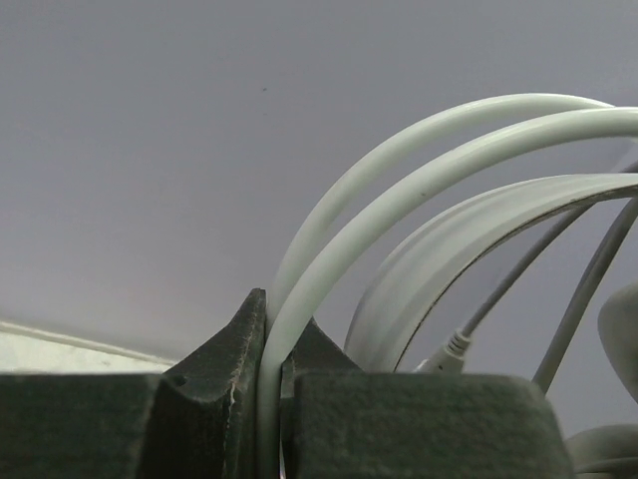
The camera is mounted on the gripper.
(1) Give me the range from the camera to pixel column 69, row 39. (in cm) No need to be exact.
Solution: 46
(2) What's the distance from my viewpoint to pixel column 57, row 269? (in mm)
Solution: 609
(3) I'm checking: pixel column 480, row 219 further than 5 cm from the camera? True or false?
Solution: True
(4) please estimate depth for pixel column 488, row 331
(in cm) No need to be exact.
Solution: 86
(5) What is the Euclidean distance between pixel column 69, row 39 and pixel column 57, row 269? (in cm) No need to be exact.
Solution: 32
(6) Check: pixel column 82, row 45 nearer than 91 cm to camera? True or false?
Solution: True
